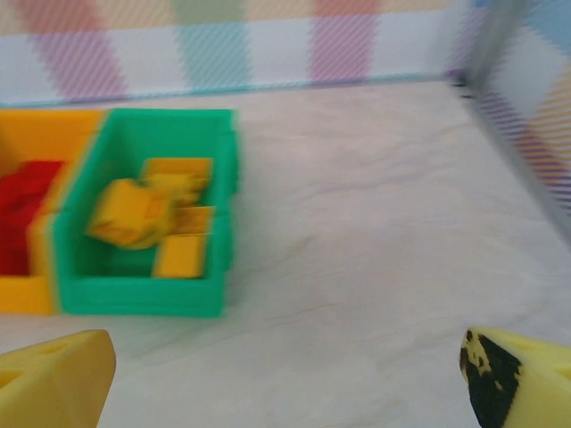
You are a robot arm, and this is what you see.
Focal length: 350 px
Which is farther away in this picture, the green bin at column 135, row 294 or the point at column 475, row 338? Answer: the green bin at column 135, row 294
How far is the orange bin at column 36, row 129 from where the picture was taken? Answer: 33 centimeters
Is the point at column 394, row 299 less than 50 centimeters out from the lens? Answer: yep
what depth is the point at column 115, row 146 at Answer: 32 centimeters
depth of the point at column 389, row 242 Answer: 33 centimeters
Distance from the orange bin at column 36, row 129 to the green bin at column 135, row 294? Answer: 20 centimeters
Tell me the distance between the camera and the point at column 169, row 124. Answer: 33 centimeters
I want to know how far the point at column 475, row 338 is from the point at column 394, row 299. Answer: 22 centimeters
